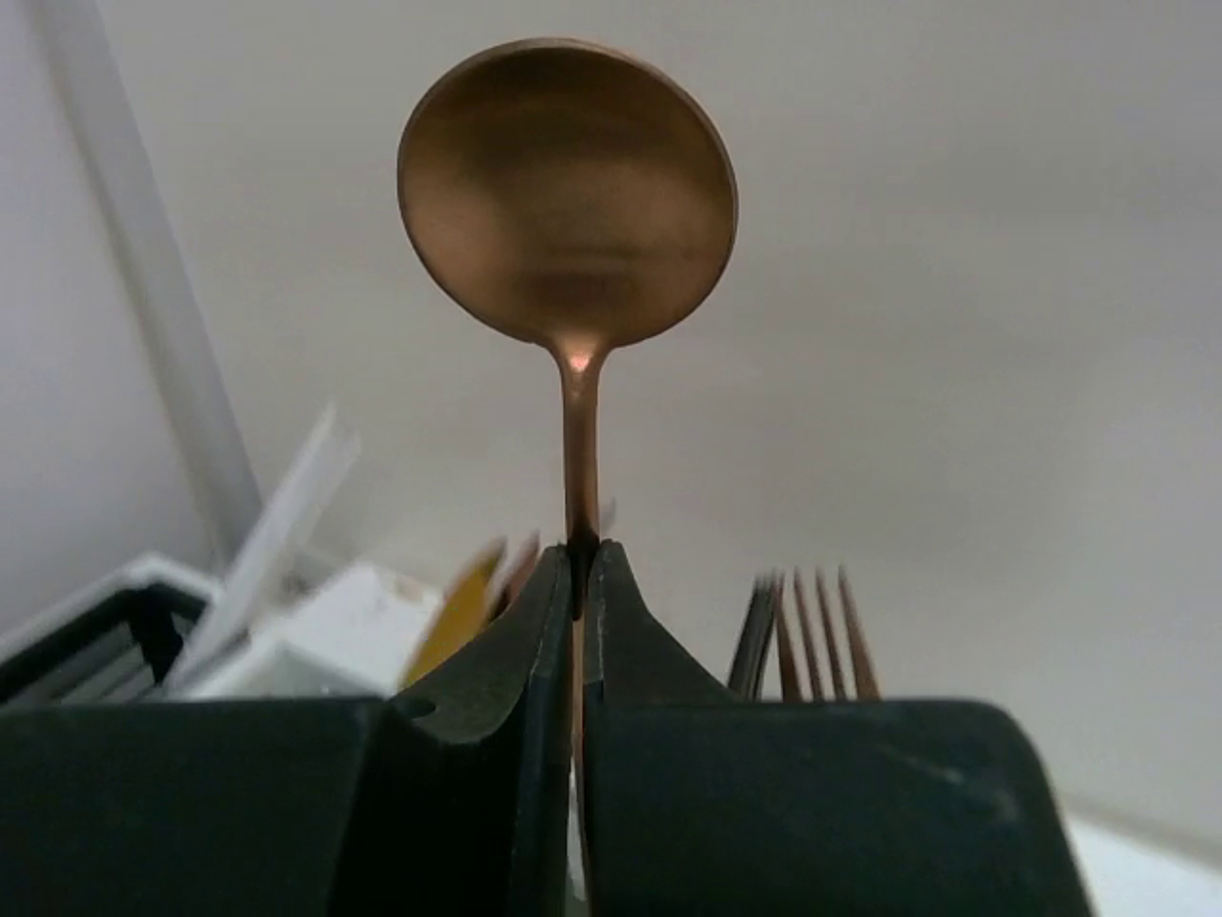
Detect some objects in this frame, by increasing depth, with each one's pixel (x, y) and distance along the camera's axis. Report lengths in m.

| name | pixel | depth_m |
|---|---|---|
| white plastic utensil | [287, 520] | 0.282 |
| white box | [363, 629] | 0.487 |

